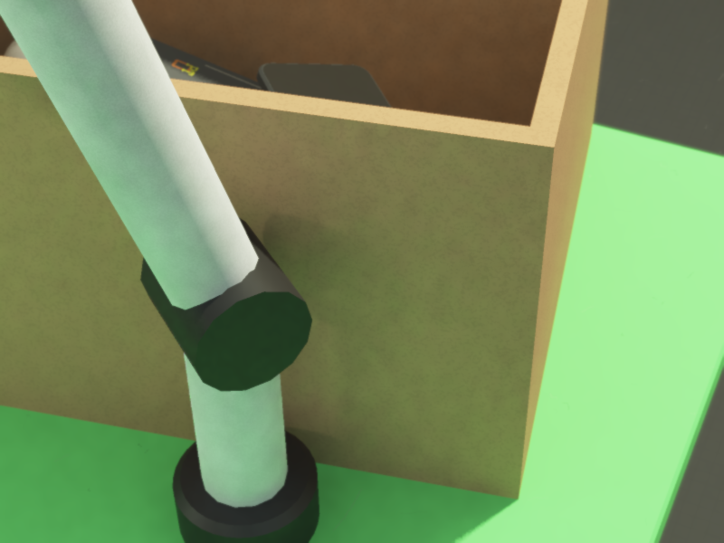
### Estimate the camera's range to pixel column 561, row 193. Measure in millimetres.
Approximately 648 mm.

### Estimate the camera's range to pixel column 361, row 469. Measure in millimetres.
Approximately 706 mm.

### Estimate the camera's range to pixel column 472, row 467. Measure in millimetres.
Approximately 684 mm.

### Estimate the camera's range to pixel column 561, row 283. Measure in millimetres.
Approximately 801 mm.

